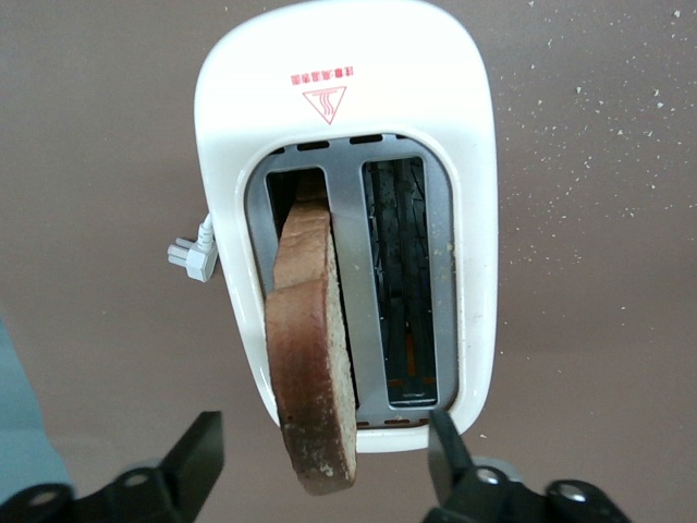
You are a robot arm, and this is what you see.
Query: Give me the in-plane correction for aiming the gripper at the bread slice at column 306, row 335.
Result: 0.4 cm left and 4.4 cm up in the gripper's frame.
